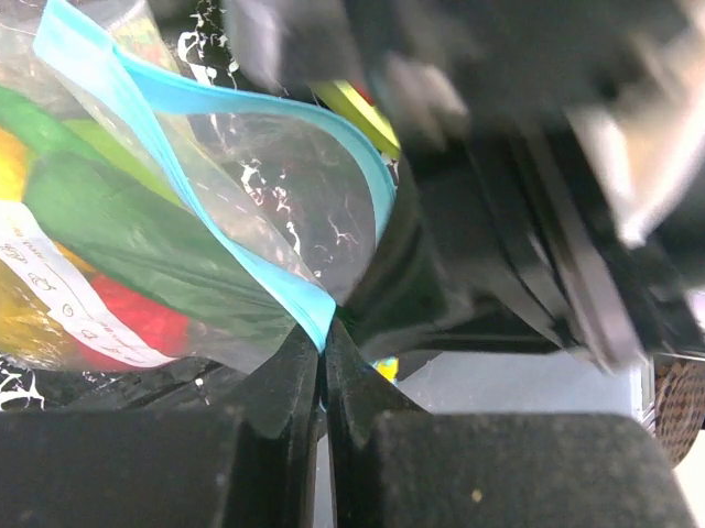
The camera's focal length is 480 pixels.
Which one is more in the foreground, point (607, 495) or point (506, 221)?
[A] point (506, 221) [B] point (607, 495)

[B] point (607, 495)

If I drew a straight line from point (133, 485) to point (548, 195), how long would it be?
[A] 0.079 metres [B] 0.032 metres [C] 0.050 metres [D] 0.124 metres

[A] 0.079 metres

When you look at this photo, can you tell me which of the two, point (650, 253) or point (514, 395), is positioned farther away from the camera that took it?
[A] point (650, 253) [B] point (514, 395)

[B] point (514, 395)

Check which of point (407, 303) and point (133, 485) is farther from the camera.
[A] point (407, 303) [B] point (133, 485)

[A] point (407, 303)

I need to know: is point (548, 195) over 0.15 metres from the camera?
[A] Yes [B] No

[B] No

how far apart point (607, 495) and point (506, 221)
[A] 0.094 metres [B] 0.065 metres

[B] 0.065 metres

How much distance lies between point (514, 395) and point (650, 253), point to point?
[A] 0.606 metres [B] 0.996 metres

[A] 0.606 metres

